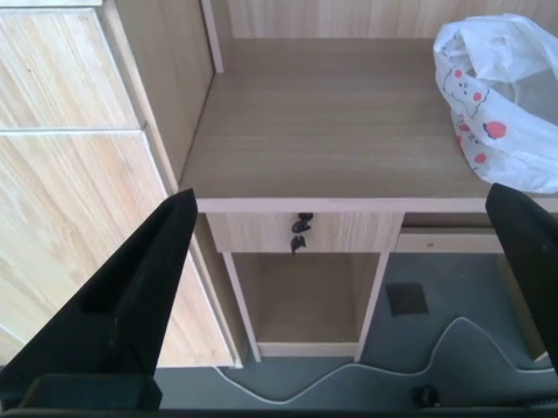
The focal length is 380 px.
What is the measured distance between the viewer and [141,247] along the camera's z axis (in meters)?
0.102

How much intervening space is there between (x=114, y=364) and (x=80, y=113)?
41.3 cm

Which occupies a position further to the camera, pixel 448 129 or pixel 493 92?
pixel 448 129

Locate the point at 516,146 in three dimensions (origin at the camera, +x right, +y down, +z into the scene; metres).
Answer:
(0.309, -0.080, 0.474)

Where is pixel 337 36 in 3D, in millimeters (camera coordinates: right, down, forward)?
(123, -358, 790)

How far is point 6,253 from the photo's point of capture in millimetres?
622

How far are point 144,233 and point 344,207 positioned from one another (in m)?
0.430

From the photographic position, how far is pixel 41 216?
1.814 ft

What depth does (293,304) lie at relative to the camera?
102.0cm

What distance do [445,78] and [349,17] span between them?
12.52 inches

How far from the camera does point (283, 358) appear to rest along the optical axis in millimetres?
1043

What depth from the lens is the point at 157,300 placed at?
10.1 cm

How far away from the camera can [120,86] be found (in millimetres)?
402

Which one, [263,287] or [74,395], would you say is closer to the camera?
[74,395]

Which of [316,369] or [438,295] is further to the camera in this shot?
[438,295]

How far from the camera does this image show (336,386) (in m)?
0.988

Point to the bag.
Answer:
(531, 105)

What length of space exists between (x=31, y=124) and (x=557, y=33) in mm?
974
